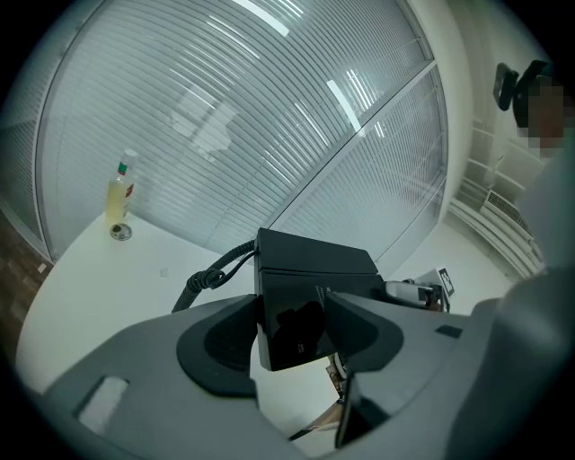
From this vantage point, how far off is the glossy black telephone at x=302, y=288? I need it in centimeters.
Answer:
Estimated at 9.8 centimeters.
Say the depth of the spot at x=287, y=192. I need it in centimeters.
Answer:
Estimated at 49.0 centimeters.
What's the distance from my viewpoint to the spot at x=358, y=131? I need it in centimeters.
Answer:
Estimated at 40.2 centimeters.
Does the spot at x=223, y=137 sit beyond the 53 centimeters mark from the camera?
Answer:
no
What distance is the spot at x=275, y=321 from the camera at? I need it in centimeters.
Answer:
Somewhere near 7.8 centimeters.
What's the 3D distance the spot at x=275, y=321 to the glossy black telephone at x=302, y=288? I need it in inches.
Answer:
Best guess: 1.2 inches.
